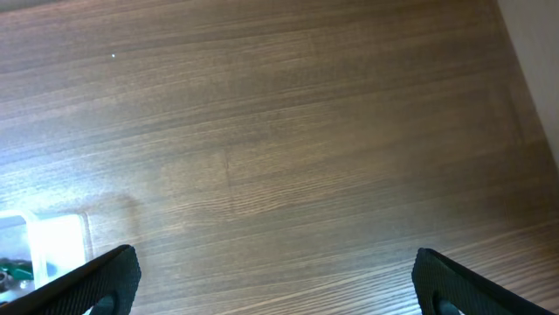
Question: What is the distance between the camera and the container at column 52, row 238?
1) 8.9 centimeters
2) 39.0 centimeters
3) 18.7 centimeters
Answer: 2)

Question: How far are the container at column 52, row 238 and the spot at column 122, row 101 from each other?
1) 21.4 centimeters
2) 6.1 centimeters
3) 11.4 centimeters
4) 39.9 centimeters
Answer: 1)

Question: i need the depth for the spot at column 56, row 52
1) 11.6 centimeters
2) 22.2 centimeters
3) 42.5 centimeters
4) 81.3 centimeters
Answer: 3)

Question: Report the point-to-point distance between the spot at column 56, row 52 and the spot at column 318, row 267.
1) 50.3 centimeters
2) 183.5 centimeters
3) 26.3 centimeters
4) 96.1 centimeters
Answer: 1)

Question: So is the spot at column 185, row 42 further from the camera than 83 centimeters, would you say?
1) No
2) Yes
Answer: 1)

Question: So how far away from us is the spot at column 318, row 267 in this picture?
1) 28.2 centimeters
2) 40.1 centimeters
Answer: 2)

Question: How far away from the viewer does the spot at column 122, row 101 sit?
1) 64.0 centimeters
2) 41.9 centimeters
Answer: 2)

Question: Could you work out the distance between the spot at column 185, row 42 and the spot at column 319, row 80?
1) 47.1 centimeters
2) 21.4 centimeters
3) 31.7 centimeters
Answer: 2)

